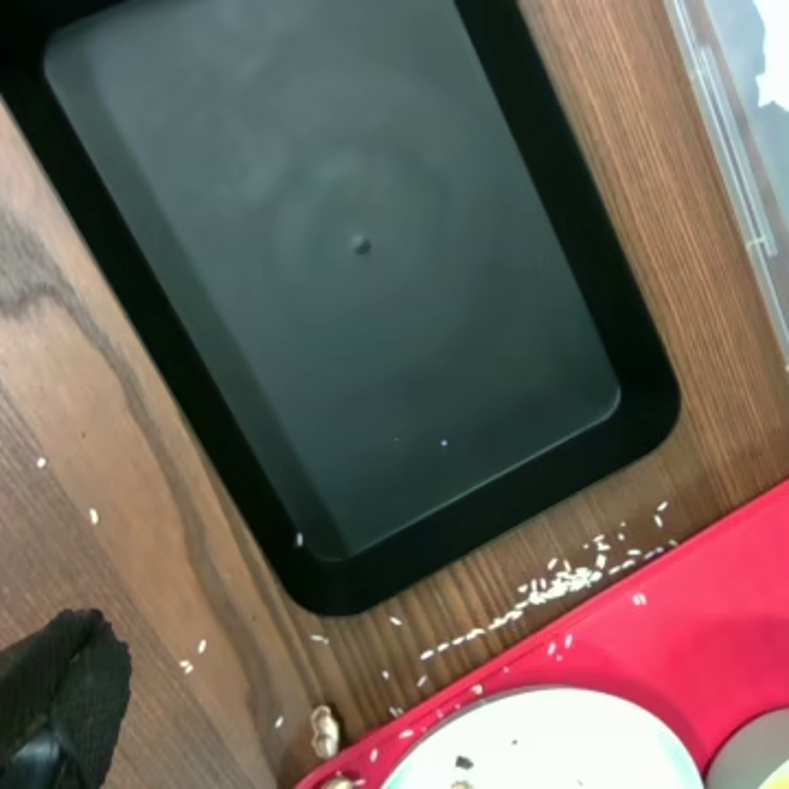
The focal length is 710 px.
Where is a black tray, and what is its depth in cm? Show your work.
Position in the image: (312, 154)
Opposite edges: (134, 325), (553, 92)
Size in pixels = √((553 - 134)² + (325 - 92)²) = 479 px
Physical size ≈ 20.8 cm
Distance = focal length × physical size / size in pixels = 710 × 20.8 / 479 = 30.8 cm
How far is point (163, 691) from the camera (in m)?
0.319
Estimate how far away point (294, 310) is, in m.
0.309
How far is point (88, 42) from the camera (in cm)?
28.0
